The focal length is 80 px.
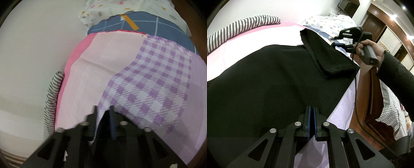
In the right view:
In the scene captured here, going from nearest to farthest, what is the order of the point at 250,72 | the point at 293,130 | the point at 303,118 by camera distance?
the point at 293,130 → the point at 303,118 → the point at 250,72

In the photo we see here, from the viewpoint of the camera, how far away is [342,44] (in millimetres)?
299

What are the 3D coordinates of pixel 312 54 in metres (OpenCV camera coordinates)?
(0.003, -0.089, 0.204)

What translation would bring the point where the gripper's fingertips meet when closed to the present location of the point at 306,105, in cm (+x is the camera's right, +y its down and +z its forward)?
(-0.7, -0.5, -0.4)

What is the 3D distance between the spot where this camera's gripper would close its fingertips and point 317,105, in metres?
0.014

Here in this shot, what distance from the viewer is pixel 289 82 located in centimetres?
13.6

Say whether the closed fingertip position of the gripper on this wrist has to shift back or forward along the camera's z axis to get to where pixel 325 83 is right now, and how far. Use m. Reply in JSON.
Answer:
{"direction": "forward", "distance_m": 0.041}

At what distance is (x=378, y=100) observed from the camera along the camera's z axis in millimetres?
827

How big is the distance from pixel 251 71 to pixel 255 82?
2.5cm

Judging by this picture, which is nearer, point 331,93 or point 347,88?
point 331,93

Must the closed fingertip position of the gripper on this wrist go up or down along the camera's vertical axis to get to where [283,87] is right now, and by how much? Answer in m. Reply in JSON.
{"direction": "up", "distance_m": 0.034}

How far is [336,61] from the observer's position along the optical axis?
217mm

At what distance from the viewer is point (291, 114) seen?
0.111 meters

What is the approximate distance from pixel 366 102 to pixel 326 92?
1244mm

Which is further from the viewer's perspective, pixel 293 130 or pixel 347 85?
pixel 347 85

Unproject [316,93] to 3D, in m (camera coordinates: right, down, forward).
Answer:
(0.011, 0.012, 0.148)

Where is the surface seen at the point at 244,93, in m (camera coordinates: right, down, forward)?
(-0.107, 0.009, 0.094)

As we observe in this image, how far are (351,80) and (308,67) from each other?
13.8 cm

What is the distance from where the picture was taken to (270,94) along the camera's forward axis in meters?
0.112

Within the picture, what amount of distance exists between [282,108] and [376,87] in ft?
5.060

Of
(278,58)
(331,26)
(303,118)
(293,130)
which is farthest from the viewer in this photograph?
(331,26)

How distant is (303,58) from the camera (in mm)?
186

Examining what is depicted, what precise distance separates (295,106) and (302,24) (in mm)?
857

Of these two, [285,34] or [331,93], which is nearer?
[331,93]

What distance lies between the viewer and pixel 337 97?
16.1cm

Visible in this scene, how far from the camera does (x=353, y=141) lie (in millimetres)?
48

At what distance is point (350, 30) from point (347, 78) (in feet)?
0.624
